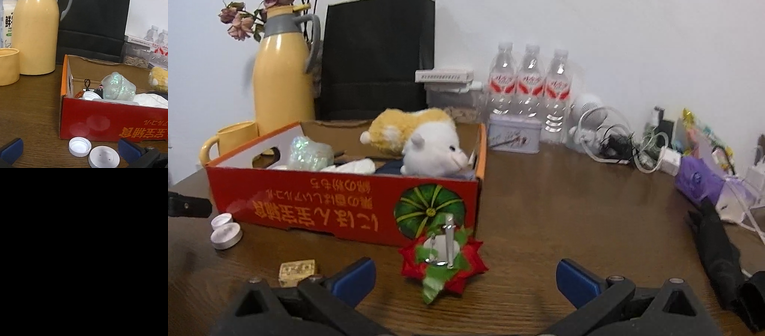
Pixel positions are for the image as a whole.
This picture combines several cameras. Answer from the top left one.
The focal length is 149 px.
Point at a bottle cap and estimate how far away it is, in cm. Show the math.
Location: (79, 146)
Edges: (68, 147), (91, 147)
Size in pixels = 91 − 68 = 23 px
Actual size ≈ 3.1 cm
Distance from the camera = focal length × actual size ÷ size in pixels = 149 × 3.1 ÷ 23 = 20.1 cm
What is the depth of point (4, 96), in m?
0.295
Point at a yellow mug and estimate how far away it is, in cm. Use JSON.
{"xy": [0, 69], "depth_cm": 31.3}
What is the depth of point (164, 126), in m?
0.198
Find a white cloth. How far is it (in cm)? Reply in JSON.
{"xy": [151, 100], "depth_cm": 26.6}
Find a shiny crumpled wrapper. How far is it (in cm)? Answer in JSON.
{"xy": [118, 87], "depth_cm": 25.1}
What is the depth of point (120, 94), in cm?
24.8
